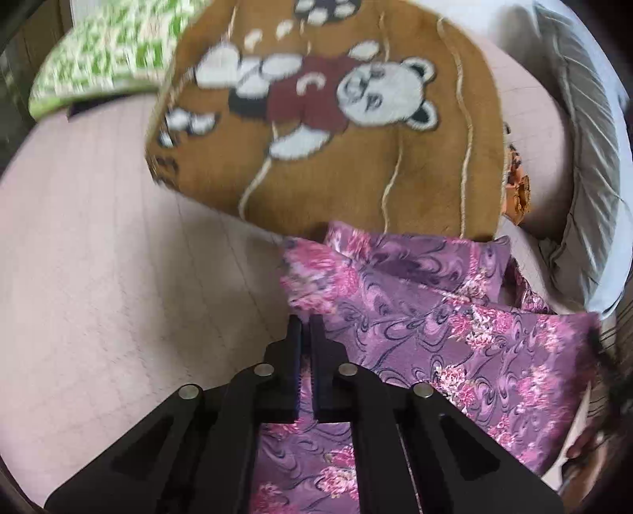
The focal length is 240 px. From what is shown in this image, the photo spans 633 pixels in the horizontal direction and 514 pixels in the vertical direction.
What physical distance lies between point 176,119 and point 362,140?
0.542ft

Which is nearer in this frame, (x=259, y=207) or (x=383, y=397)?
(x=383, y=397)

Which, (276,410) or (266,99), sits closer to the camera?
(276,410)

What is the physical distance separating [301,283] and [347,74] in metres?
0.190

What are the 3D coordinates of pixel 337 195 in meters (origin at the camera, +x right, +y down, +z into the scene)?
(0.024, -0.050, 0.183)

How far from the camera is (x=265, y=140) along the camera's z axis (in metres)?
0.180

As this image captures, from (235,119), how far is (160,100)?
0.088 m

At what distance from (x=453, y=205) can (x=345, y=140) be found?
0.107 m

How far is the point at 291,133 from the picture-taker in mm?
180

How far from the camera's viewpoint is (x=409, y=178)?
0.178 metres

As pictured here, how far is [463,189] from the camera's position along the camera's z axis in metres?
0.174

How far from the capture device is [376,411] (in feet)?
0.186

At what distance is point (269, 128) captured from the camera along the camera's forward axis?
180 millimetres

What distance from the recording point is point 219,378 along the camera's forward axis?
0.482 feet

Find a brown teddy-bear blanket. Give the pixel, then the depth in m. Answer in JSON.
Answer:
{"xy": [356, 127], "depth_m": 0.177}

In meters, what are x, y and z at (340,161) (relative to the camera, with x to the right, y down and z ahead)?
(0.026, -0.077, 0.181)

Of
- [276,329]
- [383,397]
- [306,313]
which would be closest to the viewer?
[383,397]

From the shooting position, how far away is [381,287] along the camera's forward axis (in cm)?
14.9
